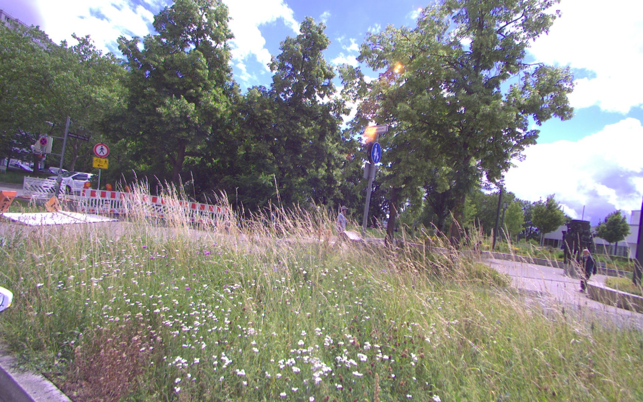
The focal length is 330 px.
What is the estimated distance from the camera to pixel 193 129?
1547 centimetres

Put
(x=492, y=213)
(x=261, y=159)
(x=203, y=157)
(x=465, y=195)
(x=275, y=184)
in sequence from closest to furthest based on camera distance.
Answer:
1. (x=465, y=195)
2. (x=261, y=159)
3. (x=275, y=184)
4. (x=203, y=157)
5. (x=492, y=213)

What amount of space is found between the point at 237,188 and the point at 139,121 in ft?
20.4

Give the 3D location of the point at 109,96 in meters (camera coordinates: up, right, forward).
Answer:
(6.08, -11.89, 18.38)

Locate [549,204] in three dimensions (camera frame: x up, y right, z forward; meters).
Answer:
(0.51, 21.49, 31.32)

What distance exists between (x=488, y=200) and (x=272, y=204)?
6628 cm

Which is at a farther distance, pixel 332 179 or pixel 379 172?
pixel 379 172

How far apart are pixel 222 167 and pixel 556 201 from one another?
30.0m

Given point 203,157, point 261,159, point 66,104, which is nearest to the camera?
point 261,159

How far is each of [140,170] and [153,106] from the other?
706 centimetres

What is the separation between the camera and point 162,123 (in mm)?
16049

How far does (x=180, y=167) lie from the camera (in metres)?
18.4

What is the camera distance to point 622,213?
31782 millimetres

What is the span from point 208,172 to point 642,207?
19345mm

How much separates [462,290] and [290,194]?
1309 cm

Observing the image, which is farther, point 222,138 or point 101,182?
point 101,182

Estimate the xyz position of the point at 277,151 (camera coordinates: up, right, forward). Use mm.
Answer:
(3350, -2675, 19545)

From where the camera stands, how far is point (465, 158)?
12307mm

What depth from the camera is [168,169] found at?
71.3 feet

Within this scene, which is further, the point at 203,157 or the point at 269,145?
the point at 203,157

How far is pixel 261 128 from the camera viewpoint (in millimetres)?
17869

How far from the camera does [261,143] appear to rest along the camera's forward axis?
1700 centimetres

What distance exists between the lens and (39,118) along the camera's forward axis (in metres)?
27.4
